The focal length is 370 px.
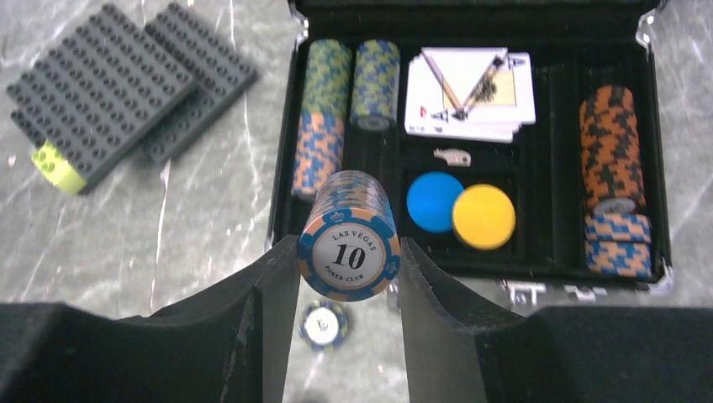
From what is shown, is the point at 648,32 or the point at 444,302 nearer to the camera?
the point at 444,302

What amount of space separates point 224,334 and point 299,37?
1.025 feet

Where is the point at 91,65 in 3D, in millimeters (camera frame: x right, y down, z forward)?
(-250, -124, 331)

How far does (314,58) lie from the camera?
1.019 ft

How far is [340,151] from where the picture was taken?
302 millimetres

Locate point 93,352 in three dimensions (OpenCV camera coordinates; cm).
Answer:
(-3.0, 1.7, 4.0)

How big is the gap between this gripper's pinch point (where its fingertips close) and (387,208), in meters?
0.023

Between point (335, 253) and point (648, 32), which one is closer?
point (335, 253)

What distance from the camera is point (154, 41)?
33.5cm

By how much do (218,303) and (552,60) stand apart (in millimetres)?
335

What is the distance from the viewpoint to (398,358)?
29.7 centimetres

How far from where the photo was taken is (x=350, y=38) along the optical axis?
12.45 inches

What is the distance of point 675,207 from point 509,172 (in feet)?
0.458

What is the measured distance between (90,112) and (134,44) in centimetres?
7.5

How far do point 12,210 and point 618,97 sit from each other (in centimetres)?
56.8

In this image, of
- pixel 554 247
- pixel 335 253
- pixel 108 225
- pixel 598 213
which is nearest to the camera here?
pixel 335 253

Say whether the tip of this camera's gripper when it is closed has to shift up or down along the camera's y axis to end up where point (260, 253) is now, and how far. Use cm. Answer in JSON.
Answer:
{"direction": "down", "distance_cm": 3.0}

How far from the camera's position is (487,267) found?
26.4 cm

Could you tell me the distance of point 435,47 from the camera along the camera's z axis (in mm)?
313

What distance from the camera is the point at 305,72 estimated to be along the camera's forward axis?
328 mm

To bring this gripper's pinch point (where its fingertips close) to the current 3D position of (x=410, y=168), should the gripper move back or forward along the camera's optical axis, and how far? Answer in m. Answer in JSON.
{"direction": "forward", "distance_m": 0.160}

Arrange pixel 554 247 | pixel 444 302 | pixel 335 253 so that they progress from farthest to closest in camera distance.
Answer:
pixel 554 247 → pixel 335 253 → pixel 444 302

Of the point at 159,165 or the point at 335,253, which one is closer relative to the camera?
the point at 335,253

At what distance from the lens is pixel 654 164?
0.889ft

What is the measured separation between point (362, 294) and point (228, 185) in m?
0.243

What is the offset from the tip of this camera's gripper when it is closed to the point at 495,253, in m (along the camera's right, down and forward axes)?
(0.110, 0.023, 0.138)

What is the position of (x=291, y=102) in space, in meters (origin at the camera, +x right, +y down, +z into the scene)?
(-0.063, -0.085, 0.318)
